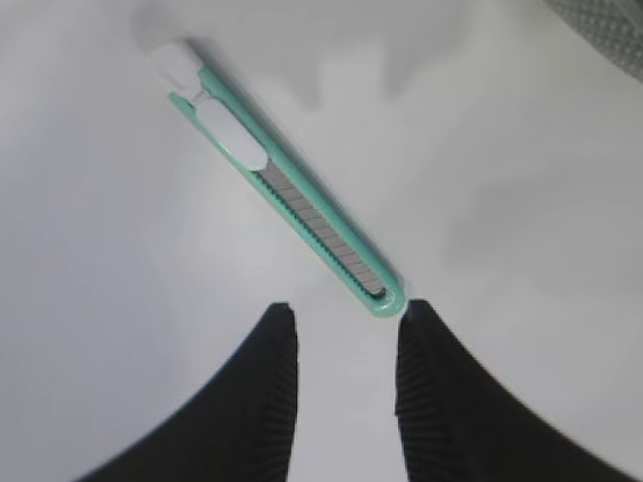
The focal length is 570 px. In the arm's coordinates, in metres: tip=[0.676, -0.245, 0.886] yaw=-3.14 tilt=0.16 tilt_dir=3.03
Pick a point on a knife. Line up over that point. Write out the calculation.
Knife: at (284, 191)
Where the gripper would land: (303, 171)
Gap right in the picture ≈ -0.006 m
Gap up in the picture ≈ -0.006 m
Picture right, in the arm's axes = (cos(yaw), sin(yaw)) = (cos(-3.14), sin(-3.14)) = (-1.000, -0.002)
Picture up, in the arm's axes = (-sin(yaw), cos(yaw)) = (0.002, -1.000)
Move = gap right · picture right + gap up · picture up = -0.006 · (-1.000, -0.002) + (-0.006) · (0.002, -1.000) = (0.006, 0.006) m
New position = tip + move = (0.676, -0.245) + (0.006, 0.006) = (0.682, -0.239) m
Distance to move = √(0.006² + 0.006²) = 0.008 m
Already lined up (within 0.02 m)? 0.008 < 0.02, so yes
